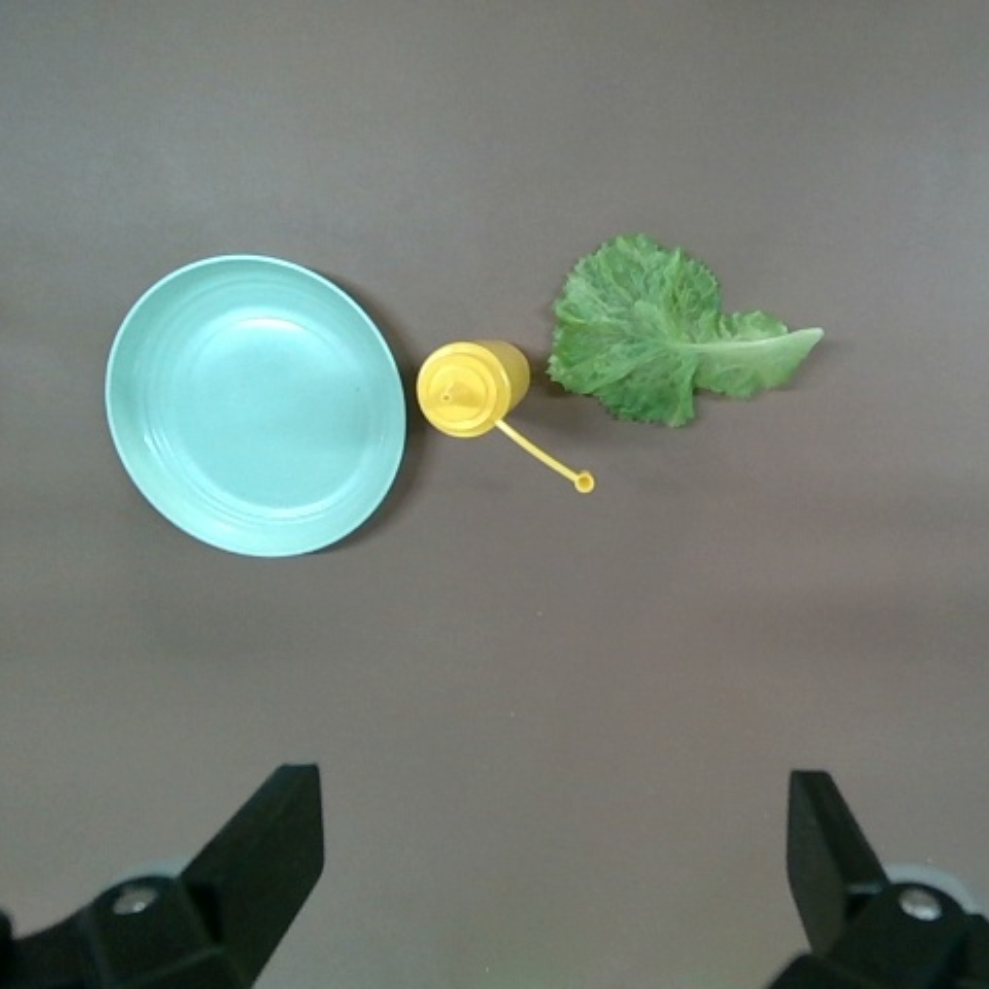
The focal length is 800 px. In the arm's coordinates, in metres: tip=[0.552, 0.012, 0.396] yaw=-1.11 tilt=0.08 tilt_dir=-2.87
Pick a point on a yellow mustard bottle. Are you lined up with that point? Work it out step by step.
Yellow mustard bottle: at (470, 388)
Going straight down, the gripper lands at: (602, 474)
Gap right in the image ≈ -0.061 m
Gap up in the image ≈ 0.069 m
Image right, in the arm's axes = (cos(yaw), sin(yaw)) = (cos(-1.11), sin(-1.11)) = (0.445, -0.896)
Image up, in the arm's axes = (-sin(yaw), cos(yaw)) = (0.896, 0.445)
Move = gap right × image right + gap up × image up = -0.061 × (0.445, -0.896) + 0.069 × (0.896, 0.445) = (0.035, 0.085) m
Goal = tip + move = (0.552, 0.012) + (0.035, 0.085) = (0.587, 0.097) m
Length of the move = √(0.035² + 0.085²) = 0.092 m
Lined up (within 0.02 m)? 0.092 ≥ 0.02, so no
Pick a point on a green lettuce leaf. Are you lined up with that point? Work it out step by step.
Green lettuce leaf: at (660, 340)
Going straight down, the gripper lands at: (602, 474)
Gap right in the image ≈ 0.039 m
Gap up in the image ≈ 0.091 m
Image right, in the arm's axes = (cos(yaw), sin(yaw)) = (cos(-1.11), sin(-1.11)) = (0.445, -0.896)
Image up, in the arm's axes = (-sin(yaw), cos(yaw)) = (0.896, 0.445)
Move = gap right × image right + gap up × image up = 0.039 × (0.445, -0.896) + 0.091 × (0.896, 0.445) = (0.099, 0.006) m
Goal = tip + move = (0.552, 0.012) + (0.099, 0.006) = (0.651, 0.018) m
Length of the move = √(0.099² + 0.006²) = 0.099 m
Lined up (within 0.02 m)? 0.099 ≥ 0.02, so no
